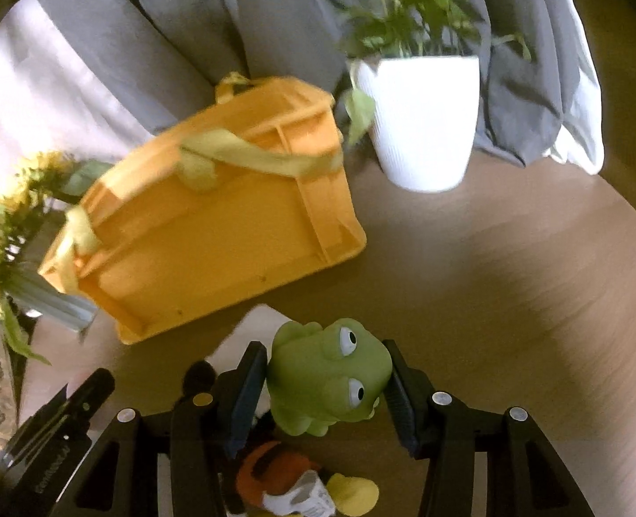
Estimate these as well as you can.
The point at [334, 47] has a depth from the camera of 27cm.
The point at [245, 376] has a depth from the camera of 8cm.
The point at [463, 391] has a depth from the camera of 15cm.
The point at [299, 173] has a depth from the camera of 17cm.
